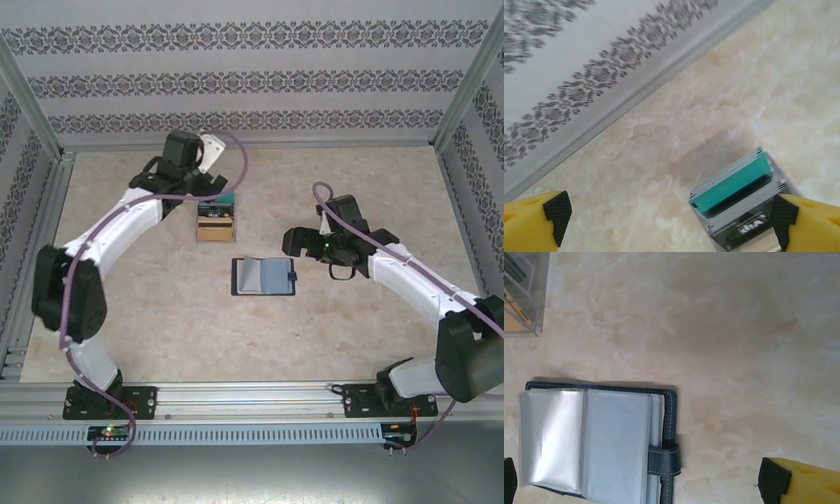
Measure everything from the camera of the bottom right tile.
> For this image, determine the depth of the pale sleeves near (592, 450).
219 millimeters.
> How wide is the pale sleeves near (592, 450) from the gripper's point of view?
95 millimeters.
